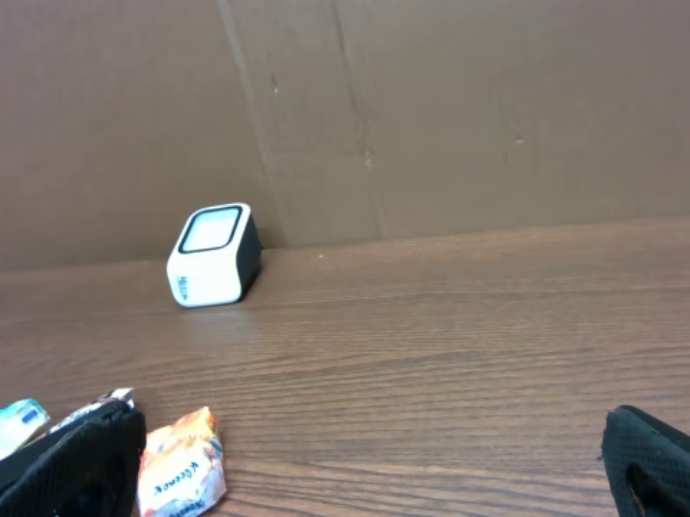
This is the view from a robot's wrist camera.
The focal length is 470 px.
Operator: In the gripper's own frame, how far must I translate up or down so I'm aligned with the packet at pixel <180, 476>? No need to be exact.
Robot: Shift 18 centimetres down.
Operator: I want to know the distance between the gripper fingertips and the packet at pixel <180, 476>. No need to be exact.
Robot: I'd put it at 26 centimetres.
